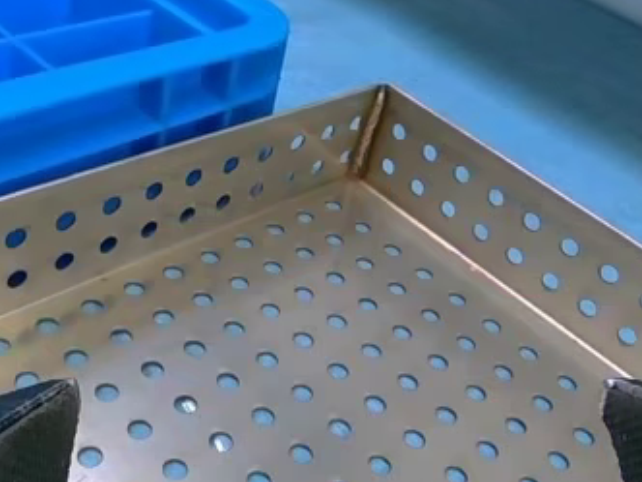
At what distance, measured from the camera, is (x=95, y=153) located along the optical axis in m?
0.21

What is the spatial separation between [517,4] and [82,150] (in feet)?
1.13

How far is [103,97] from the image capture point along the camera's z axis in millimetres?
206

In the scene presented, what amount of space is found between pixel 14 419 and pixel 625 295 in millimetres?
209

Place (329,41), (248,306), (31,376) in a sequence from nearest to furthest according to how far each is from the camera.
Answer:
1. (31,376)
2. (248,306)
3. (329,41)

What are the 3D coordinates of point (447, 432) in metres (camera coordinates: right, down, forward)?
(0.035, 0.053, 0.211)

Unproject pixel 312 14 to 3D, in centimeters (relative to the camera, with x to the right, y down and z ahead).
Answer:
(-0.6, -11.5, 40.9)

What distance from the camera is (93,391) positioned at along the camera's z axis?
0.626 ft

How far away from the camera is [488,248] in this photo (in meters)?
0.27

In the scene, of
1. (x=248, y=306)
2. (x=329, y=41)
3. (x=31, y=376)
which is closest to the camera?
(x=31, y=376)

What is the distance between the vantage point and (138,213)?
0.726ft

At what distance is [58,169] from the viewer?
0.663 feet

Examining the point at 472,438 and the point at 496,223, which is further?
the point at 496,223

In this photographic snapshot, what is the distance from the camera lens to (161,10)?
276 millimetres

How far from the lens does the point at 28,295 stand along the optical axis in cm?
20.5

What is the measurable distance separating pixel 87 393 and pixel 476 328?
0.411 ft

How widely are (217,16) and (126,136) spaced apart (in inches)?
2.73

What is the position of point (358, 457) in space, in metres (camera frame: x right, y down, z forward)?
(0.010, 0.057, 0.196)

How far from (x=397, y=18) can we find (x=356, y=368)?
257 millimetres

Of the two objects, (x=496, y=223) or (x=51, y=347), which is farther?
(x=496, y=223)

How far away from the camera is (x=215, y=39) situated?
9.26 inches

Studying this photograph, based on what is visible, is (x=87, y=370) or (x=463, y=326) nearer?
(x=87, y=370)

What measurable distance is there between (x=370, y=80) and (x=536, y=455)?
20.5 centimetres
